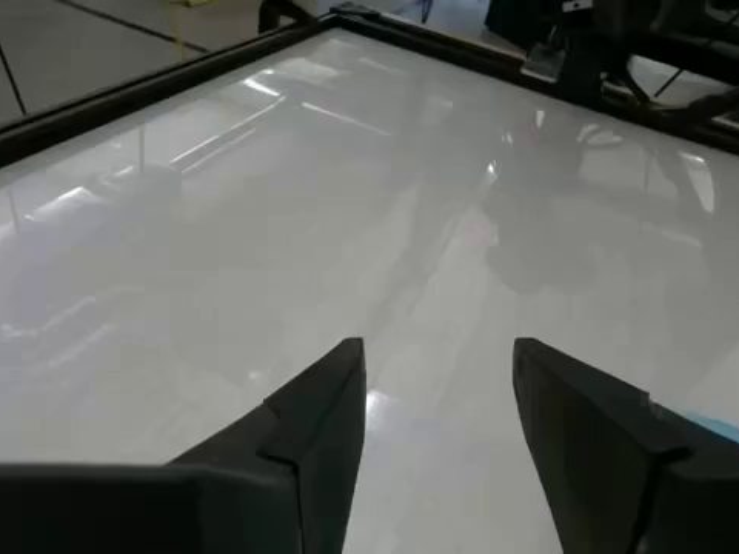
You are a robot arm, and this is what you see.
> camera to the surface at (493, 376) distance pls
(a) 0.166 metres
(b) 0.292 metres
(b)
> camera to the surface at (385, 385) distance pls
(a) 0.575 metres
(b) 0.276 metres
(b)
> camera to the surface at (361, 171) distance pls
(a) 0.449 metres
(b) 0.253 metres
(a)
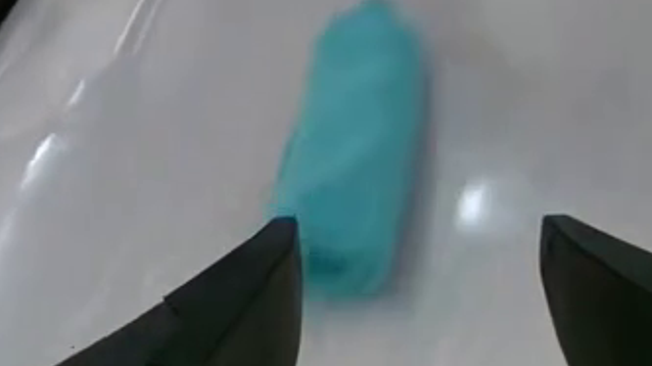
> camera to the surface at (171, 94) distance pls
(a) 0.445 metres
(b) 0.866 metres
(a)
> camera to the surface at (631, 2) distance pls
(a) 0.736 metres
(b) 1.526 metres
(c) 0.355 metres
(c)
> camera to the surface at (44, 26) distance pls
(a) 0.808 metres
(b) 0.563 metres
(b)
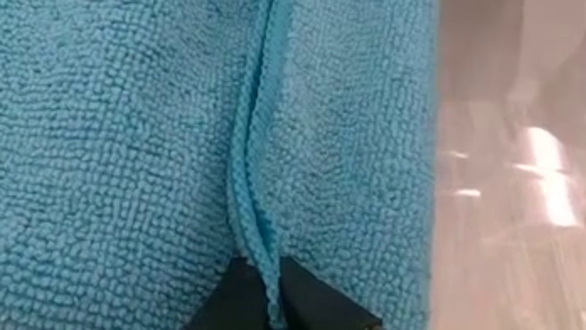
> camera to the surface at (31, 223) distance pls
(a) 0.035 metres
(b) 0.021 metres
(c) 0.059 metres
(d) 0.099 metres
(d)
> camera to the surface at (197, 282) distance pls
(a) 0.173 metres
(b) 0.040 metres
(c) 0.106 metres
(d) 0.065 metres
(c)
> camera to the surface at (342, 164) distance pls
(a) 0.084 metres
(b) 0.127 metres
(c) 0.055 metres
(b)
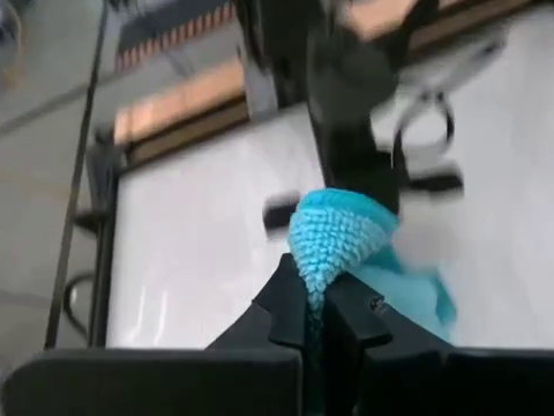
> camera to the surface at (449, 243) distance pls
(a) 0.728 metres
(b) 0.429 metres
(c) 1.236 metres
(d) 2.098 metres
(b)
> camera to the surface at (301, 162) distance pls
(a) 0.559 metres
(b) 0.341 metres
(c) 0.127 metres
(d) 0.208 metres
(a)
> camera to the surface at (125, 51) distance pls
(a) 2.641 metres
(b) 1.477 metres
(a)
